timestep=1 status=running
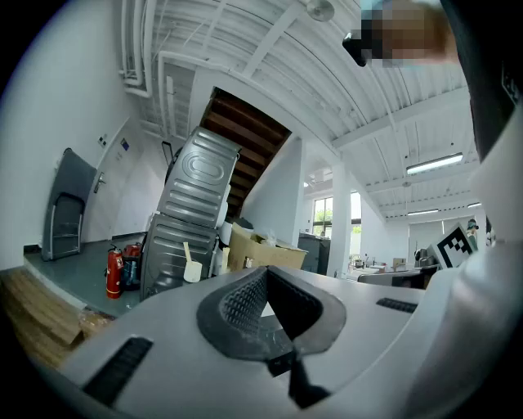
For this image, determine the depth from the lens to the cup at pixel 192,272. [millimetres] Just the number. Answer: 535
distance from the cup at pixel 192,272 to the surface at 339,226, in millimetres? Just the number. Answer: 1920
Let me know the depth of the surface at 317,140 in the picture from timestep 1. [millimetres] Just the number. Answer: 1625
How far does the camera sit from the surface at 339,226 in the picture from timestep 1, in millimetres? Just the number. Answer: 1699
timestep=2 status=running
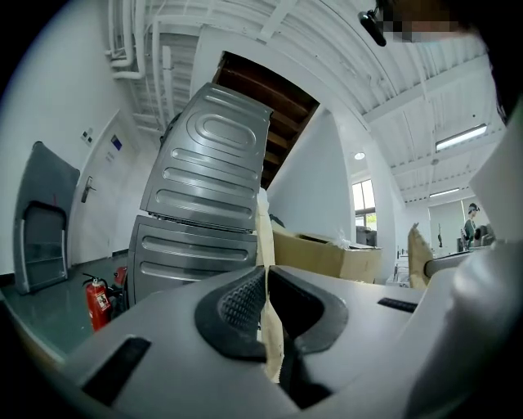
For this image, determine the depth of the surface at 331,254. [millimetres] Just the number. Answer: 424
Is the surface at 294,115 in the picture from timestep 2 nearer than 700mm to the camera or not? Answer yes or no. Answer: no
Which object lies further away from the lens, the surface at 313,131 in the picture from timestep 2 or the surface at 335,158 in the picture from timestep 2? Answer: surface at 313,131 in the picture from timestep 2
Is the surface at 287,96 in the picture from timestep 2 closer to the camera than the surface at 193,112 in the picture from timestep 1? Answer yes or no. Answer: yes
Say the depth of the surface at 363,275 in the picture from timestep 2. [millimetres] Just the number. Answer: 454
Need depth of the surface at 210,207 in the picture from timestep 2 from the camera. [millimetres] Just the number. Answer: 460
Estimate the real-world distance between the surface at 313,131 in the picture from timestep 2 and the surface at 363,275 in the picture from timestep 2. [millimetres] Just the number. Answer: 1723
